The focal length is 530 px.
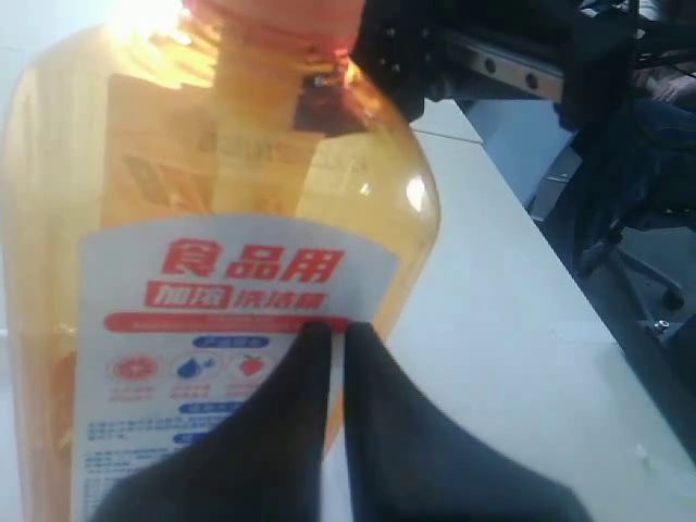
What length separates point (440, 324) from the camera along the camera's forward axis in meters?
0.38

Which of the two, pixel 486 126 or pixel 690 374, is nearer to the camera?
pixel 690 374

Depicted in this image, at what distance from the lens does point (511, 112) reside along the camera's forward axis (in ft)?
3.77

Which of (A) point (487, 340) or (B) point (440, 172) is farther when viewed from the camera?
(B) point (440, 172)

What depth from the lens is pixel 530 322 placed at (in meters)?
0.41

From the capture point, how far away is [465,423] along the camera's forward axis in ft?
1.05

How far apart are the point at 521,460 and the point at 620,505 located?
5.9 cm

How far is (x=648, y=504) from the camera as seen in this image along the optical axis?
0.31 m

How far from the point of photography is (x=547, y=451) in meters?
0.32

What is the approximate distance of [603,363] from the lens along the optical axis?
0.40m

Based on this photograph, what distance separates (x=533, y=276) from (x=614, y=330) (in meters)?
0.07

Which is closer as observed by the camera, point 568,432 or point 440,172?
point 568,432

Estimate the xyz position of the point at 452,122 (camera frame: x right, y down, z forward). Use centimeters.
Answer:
(13.5, -14.4, 67.4)

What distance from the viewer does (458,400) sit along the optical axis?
33.3cm

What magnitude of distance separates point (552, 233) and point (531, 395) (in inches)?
45.83

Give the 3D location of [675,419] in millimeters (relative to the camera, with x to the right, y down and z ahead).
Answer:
(222, 123, 364)

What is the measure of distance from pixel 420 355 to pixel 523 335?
0.09 metres
